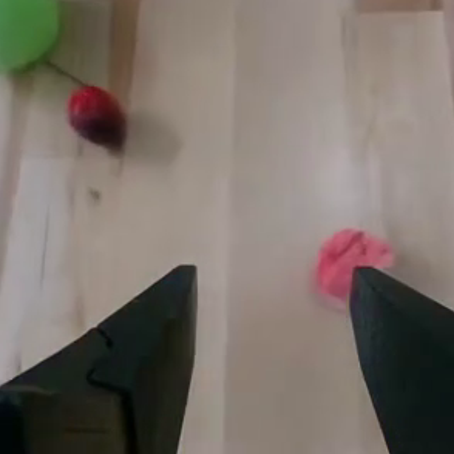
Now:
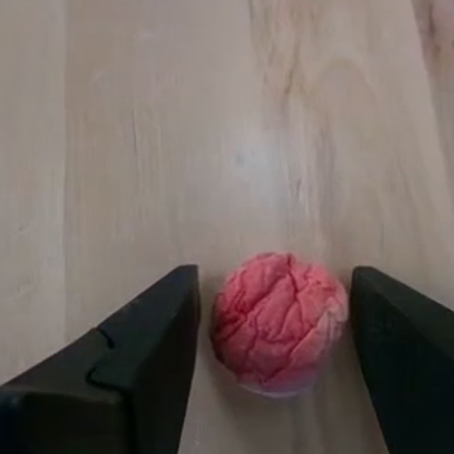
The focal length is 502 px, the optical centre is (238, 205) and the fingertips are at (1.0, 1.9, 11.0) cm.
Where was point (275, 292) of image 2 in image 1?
[352, 248]
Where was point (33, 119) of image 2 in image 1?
[212, 145]
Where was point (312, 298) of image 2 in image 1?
[374, 254]
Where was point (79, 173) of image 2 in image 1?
[238, 178]
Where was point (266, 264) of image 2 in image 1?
[347, 235]
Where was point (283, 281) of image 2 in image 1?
[357, 244]
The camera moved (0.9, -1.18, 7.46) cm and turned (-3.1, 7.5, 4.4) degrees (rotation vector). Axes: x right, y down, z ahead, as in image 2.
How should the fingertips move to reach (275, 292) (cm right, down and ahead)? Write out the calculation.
In image 1: (352, 248)
Lens distortion: small
With the camera's turn undone = (352, 248) rotated by (3.1, -7.5, -4.4) degrees = (286, 214)
Shift in y = 214 − 292 = -78 px
Pixels from centre = 214 − 205 = 9 px
Depth = (focal length × move down − pixels from centre × move ahead) / shift = (502 × (-1.18) − 9 × 7.46) / (-78) = (-592.36 − 67.14) / (-78) = -659.5 / (-78) = 8.5 cm
Right of the camera = (x − centre x) × depth / focal length = (275 − 238) × 8.5 / 502 = 0.6 cm
Down from the camera = (y − centre y) × depth / focal length = (292 − 205) × 8.5 / 502 = 1.5 cm
From the fingertips = (right, down, depth) − fingertips = (0.6, 1.5, 8.5) − (1.0, 1.9, 11.0) = (-0.4, -0.4, -2.5) cm
Between the fingers? maybe
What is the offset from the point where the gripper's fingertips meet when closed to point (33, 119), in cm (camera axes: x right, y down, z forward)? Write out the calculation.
In image 1: (212, 145)
Lens distortion: small
With the camera's turn undone = (212, 145) rotated by (3.1, -7.5, -4.4) degrees = (139, 121)
Shift in x = 139 − 33 = 106 px
Pixels from centre = 139 − 238 = -99 px
Depth = (focal length × move right − pixels from centre × move ahead) / shift = (502 × 0.9 − (-99) × 7.46) / 106 = (451.8 − (-738.54)) / 106 = 1190.34 / 106 = 11.2 cm
Right of the camera = (x − centre x) × depth / focal length = (33 − 238) × 11.2 / 502 = -4.6 cm
Down from the camera = (y − centre y) × depth / focal length = (119 − 205) × 11.2 / 502 = -1.9 cm
From the fingertips = (right, down, depth) − fingertips = (-4.6, -1.9, 11.2) − (1.0, 1.9, 11.0) = (-5.6, -3.8, 0.2) cm
Between the fingers? no
